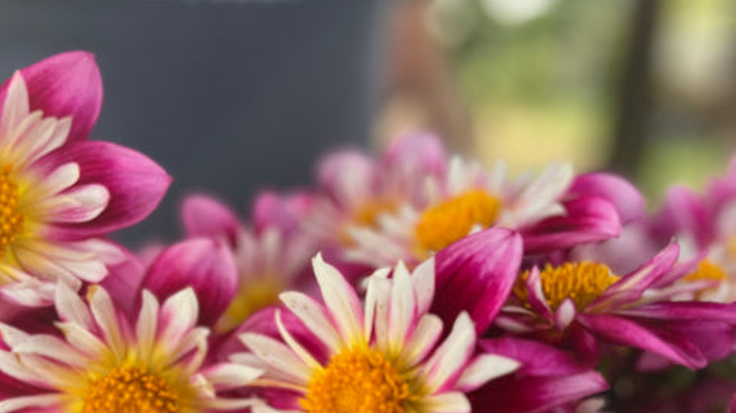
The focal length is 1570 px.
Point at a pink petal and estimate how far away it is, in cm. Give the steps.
Pixel: (531, 383)
Opposite edges: (474, 401), (596, 372)
Span in the image = sqrt((596 - 474)^2 + (401 - 372)^2) = 125 px
True span: about 3.2 cm
Depth = focal length * true span / span in the image = 1570 * 3.2 / 125 = 40.2 cm
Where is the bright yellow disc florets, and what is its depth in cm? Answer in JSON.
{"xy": [357, 404], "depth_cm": 41.1}
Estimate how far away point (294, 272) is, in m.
0.53
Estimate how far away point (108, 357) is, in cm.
42.3
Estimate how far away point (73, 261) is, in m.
0.40
